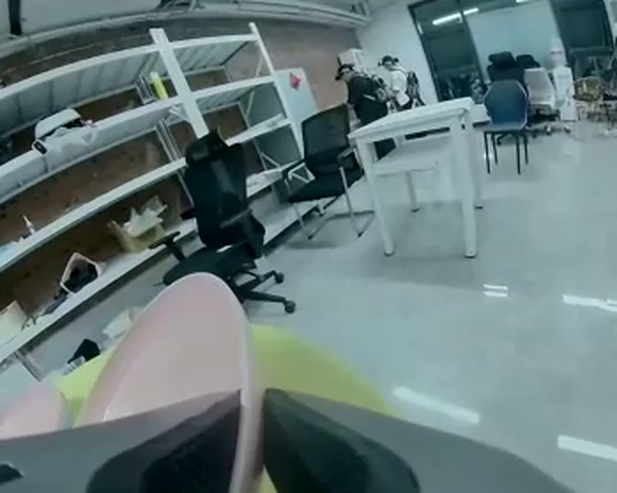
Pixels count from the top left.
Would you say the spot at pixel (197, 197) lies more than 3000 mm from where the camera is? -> No
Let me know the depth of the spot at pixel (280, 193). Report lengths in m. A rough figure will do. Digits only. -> 2.98
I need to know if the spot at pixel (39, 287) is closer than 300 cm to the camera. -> Yes
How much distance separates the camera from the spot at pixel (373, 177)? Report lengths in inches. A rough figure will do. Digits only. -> 60
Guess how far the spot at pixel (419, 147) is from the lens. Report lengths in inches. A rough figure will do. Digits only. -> 63
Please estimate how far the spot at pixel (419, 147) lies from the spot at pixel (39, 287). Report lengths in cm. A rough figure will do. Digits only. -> 282
